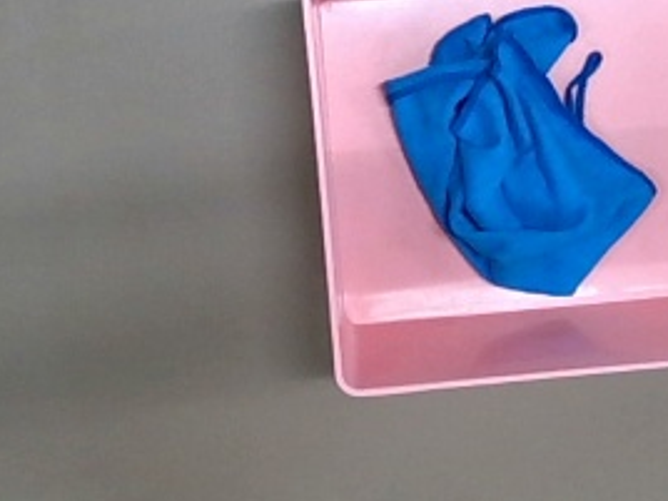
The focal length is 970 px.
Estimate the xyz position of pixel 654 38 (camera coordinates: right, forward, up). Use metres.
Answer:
(0.206, 0.618, 0.137)

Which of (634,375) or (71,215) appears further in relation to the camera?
(634,375)

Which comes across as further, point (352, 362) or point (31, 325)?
point (31, 325)

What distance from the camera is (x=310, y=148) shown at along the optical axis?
628mm

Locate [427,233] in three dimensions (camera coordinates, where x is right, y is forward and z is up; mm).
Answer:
(62, 645, 12)

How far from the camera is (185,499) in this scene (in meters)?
0.682

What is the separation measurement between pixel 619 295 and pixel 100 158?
1.174 feet

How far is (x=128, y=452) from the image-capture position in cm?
67.2

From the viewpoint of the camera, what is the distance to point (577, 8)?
612 mm

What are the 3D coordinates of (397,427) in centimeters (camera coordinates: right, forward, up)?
(4.4, 67.6, -12.2)

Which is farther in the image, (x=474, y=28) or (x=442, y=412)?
(x=442, y=412)

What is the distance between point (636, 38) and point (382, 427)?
310mm

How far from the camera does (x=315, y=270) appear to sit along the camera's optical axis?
647 millimetres

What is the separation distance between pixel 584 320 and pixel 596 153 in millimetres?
109

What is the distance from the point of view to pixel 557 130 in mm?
606

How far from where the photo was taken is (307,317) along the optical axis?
655 millimetres

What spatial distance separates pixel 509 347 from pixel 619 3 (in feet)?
0.754

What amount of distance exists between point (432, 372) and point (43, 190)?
0.908ft

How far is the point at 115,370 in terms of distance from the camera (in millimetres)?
658

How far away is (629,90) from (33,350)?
43.1cm

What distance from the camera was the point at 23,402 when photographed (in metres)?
0.661
